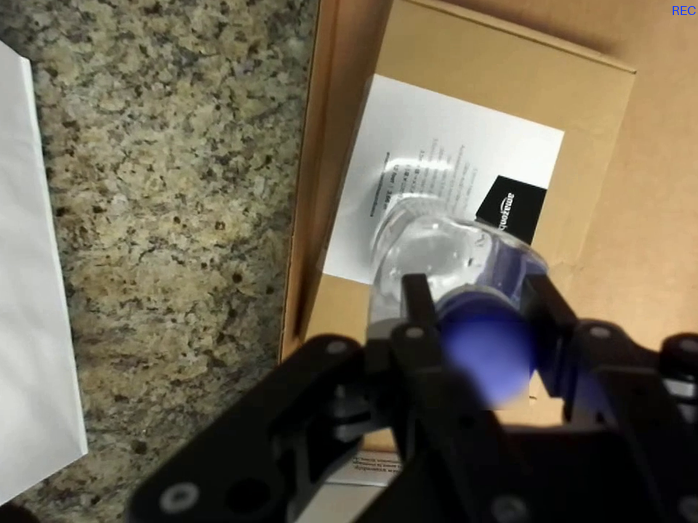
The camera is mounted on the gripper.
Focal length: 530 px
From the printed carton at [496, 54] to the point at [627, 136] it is 0.114 m.
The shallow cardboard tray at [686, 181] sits 0.362 m from the camera.
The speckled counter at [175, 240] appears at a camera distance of 0.361 m.
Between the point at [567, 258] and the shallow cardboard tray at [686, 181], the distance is 0.110 m.
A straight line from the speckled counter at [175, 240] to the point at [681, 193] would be 0.351 m long.
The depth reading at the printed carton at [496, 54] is 0.326 m.
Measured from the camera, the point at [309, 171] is 0.342 m away.
